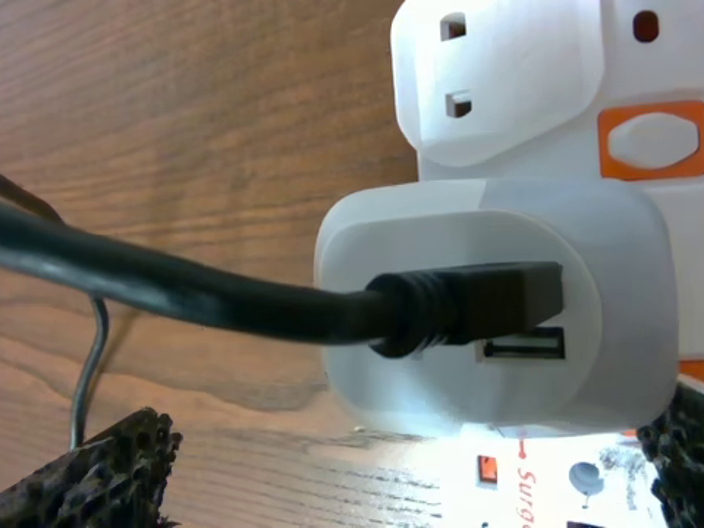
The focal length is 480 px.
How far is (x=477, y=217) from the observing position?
0.08 m

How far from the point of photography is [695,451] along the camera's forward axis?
0.07 meters

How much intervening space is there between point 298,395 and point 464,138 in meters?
0.11

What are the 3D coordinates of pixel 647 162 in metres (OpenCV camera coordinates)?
(0.061, -0.021, 0.093)

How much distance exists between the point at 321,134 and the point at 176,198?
75 mm

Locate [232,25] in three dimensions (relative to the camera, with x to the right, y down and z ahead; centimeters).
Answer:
(-4.5, -9.0, 18.2)

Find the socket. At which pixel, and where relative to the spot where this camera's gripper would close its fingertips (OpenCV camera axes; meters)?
[553,74], offset (0.036, -0.075, 0.002)

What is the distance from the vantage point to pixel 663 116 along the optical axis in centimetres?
9.2

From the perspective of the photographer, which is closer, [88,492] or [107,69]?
[88,492]

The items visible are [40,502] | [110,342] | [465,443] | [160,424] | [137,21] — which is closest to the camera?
[40,502]

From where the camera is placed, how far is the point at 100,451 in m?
0.08

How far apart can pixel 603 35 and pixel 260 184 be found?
0.400 feet

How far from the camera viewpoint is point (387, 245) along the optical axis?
88 millimetres

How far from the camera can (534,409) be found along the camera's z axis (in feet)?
0.25

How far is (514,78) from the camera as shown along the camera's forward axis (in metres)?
0.10

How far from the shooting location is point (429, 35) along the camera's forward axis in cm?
11.1

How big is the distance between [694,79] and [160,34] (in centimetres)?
19.4

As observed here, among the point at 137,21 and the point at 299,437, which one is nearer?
the point at 299,437
